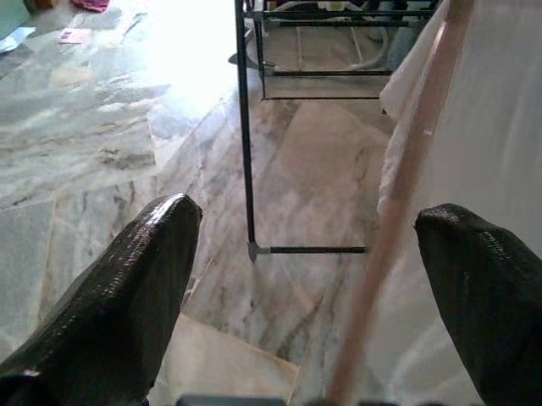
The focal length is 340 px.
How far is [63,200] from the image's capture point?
1024 mm

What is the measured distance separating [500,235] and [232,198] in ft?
3.135

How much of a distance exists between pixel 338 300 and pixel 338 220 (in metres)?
0.229

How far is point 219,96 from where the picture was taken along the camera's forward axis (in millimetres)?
1296

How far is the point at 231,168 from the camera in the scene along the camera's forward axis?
108.5 cm

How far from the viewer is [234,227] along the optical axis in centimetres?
95.9

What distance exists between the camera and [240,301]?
2.749 feet

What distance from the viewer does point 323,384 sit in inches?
28.89

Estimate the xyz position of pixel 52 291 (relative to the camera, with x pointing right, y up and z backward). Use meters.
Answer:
(-0.539, -0.223, -0.860)

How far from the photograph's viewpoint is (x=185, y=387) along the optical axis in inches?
28.74

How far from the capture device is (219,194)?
1025 millimetres

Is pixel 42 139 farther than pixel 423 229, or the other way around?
pixel 42 139

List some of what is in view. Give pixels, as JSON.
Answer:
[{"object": "pink hanger", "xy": [399, 194]}]

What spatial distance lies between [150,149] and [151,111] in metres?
0.195

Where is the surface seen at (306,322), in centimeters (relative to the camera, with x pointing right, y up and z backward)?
(8.5, -28.3, -80.8)

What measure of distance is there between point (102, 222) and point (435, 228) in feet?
3.360

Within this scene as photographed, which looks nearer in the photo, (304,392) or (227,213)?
(304,392)

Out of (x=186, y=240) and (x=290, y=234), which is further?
(x=290, y=234)
